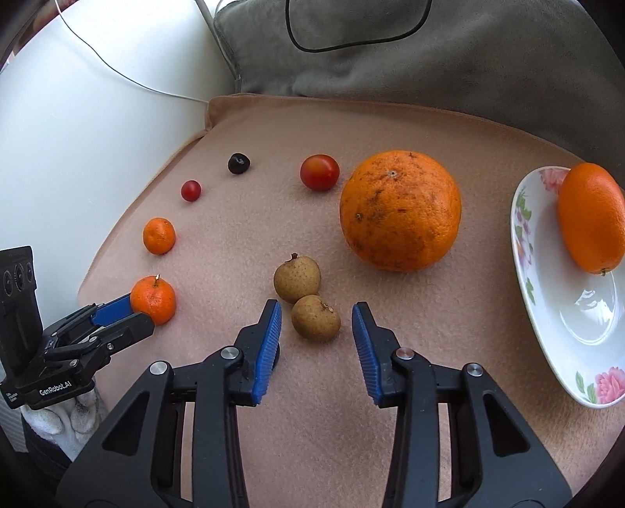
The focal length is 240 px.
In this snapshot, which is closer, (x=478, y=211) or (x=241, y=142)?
(x=478, y=211)

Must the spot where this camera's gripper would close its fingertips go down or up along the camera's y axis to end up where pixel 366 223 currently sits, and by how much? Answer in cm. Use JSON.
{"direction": "up", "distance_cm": 4.8}

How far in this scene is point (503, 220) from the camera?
0.135 meters

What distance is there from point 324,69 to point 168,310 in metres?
0.316

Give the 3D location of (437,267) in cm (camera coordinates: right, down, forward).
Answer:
(7.7, 1.3, 13.6)

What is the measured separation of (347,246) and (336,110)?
198 millimetres

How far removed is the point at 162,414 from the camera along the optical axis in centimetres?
4.6

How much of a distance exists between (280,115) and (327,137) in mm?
113

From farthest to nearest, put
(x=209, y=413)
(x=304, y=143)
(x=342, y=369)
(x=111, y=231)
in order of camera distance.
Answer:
(x=111, y=231) → (x=304, y=143) → (x=342, y=369) → (x=209, y=413)

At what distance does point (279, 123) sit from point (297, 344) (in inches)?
10.82

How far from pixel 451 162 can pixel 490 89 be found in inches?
3.58

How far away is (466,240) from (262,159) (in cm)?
21.9

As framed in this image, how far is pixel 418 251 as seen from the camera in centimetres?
10.8

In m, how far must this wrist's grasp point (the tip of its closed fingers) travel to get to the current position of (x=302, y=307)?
0.009

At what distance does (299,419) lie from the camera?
0.107 m

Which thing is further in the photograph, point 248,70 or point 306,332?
point 248,70

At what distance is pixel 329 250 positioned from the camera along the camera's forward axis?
16.6 centimetres

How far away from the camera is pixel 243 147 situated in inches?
11.17

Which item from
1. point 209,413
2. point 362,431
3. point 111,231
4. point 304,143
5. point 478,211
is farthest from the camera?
point 111,231

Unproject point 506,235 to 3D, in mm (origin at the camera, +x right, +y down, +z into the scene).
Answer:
(135, -8, 129)

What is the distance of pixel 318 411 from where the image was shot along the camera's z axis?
108mm

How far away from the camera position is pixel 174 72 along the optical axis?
0.261 meters

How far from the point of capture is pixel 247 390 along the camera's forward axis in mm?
62

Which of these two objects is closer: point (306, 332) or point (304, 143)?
point (306, 332)

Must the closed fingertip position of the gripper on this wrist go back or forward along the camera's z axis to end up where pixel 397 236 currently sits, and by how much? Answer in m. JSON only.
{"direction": "back", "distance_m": 0.020}

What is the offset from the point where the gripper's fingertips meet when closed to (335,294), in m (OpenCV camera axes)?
(0.012, -0.007, 0.018)

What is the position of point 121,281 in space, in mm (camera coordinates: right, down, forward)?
(-231, 41, 217)
